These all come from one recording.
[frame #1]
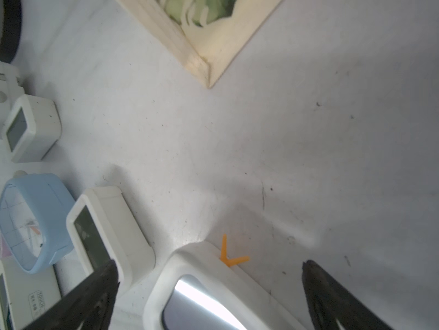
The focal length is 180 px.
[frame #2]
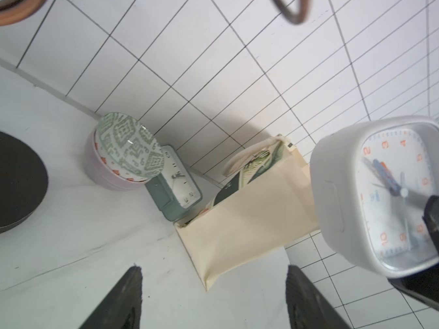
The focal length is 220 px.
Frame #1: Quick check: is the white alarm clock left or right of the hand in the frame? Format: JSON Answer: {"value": "left"}
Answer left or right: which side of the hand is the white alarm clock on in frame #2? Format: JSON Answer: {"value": "right"}
